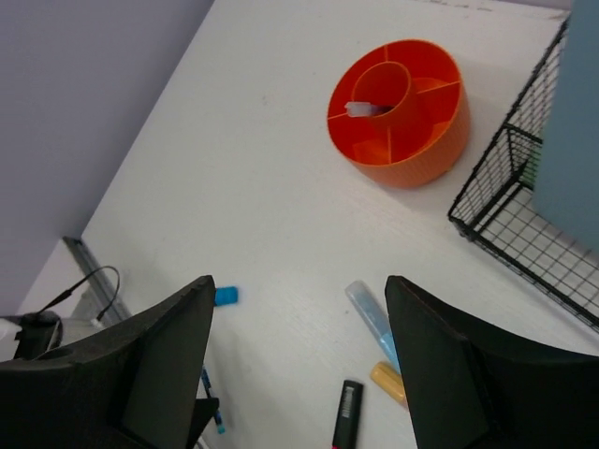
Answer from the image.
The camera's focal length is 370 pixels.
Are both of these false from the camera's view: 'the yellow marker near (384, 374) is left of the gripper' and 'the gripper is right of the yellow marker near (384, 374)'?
yes
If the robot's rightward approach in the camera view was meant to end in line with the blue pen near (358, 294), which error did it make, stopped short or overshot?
stopped short
